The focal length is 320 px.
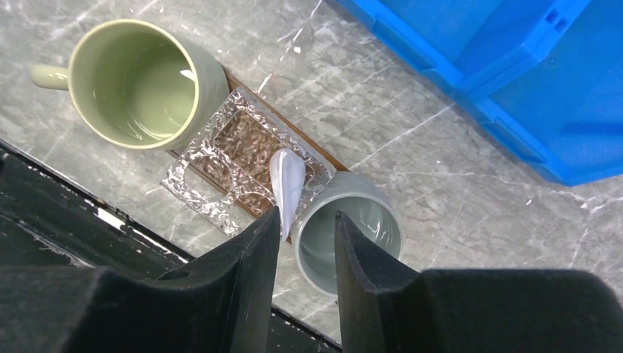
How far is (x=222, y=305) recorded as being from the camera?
65 mm

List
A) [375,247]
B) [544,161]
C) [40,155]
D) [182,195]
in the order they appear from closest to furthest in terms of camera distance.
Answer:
[375,247] → [182,195] → [544,161] → [40,155]

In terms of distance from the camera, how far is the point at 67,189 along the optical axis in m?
0.35

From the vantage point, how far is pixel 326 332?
0.40m

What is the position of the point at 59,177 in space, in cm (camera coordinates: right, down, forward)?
(-27.2, 0.1, 35.0)

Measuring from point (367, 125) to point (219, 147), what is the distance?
0.18 metres

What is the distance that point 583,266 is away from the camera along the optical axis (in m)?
0.41

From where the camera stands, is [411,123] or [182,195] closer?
[182,195]

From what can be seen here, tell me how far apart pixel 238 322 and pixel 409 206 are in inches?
12.96

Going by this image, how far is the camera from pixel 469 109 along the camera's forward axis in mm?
325

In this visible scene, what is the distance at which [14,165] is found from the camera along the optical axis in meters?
0.34

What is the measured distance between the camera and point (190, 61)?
229 mm

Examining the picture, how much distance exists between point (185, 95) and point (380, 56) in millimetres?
206

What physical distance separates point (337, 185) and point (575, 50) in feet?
1.08

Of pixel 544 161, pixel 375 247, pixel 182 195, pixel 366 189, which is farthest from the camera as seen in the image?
pixel 544 161

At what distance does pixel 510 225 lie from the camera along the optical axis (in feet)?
1.28

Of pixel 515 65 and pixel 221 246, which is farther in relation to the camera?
pixel 515 65

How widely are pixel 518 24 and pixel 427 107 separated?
11.4 cm

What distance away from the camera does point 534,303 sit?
0.101 feet

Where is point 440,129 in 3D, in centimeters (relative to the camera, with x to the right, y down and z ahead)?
(14.8, -5.4, 36.5)

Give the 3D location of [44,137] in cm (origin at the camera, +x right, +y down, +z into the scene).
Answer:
(-28.2, -4.1, 34.1)

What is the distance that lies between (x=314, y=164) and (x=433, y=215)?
7.88 inches

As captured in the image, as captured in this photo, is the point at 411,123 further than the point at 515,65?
Yes
